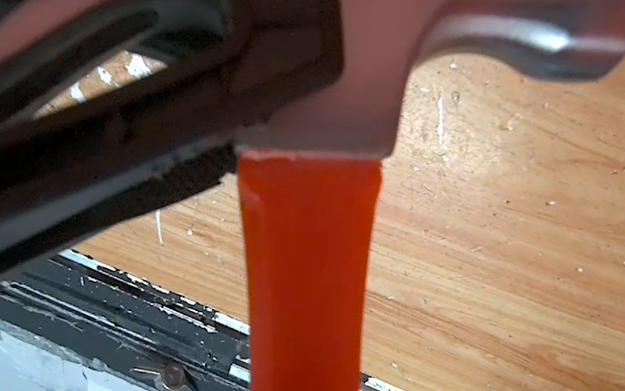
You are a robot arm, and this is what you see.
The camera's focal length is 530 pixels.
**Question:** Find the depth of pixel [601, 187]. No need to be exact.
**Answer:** 24 centimetres

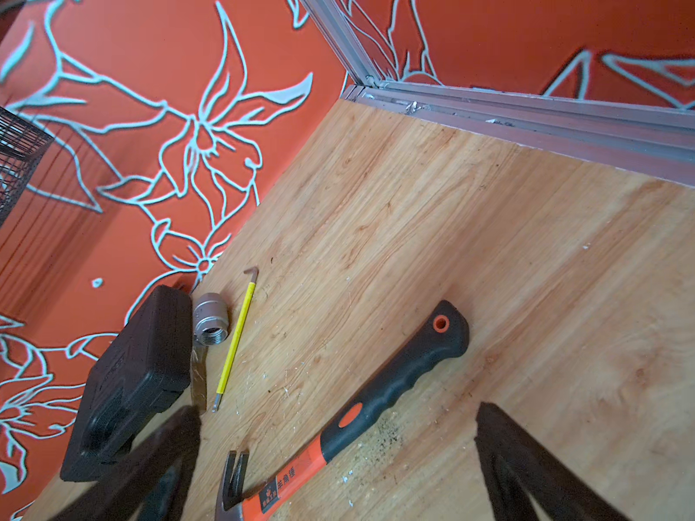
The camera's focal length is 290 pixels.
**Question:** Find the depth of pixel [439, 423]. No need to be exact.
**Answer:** 20 centimetres

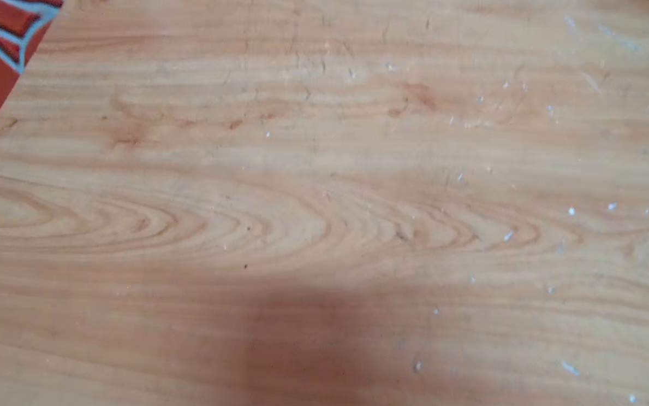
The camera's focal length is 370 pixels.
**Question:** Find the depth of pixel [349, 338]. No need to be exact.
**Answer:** 17 centimetres

